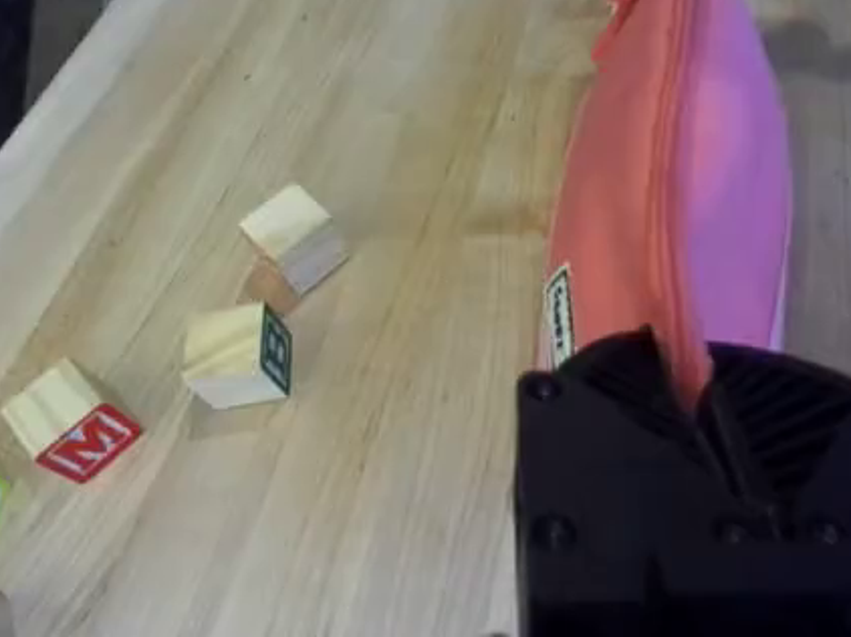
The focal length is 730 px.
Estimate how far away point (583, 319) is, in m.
0.216
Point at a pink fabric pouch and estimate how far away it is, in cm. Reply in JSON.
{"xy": [668, 232], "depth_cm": 19.4}
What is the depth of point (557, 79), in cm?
37.3
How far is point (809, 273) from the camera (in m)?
0.294
